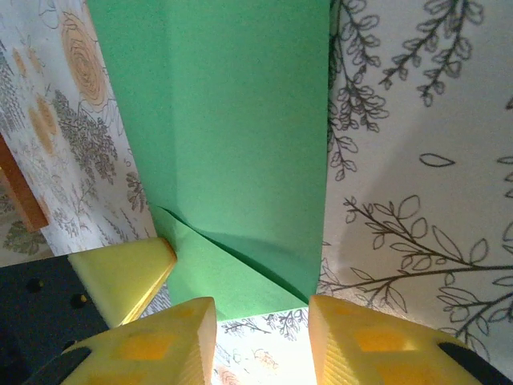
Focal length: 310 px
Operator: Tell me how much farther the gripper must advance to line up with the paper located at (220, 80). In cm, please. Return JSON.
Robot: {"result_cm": 2.1}
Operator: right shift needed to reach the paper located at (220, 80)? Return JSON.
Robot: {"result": false}
